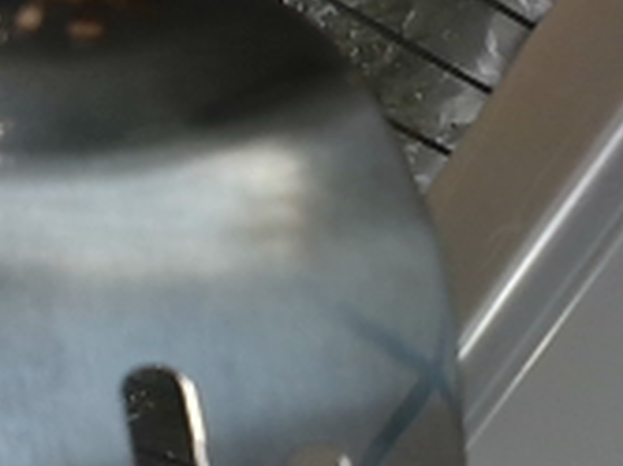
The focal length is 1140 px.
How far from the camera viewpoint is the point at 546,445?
0.175 meters

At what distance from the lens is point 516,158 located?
0.165m

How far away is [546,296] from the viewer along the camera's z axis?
0.540 ft

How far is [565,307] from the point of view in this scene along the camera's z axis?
166 mm

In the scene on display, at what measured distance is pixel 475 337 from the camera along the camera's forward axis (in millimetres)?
166

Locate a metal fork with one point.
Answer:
(143, 333)

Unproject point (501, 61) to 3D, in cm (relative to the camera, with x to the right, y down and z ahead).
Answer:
(5.7, -5.2, 34.3)

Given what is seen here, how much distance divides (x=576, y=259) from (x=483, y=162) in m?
0.020

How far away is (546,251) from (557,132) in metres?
0.017

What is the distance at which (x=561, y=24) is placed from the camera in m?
0.165

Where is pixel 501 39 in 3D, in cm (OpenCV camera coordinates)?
(5.7, -5.8, 33.9)

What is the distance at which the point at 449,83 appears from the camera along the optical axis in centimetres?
34.2

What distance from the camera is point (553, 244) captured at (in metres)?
0.161
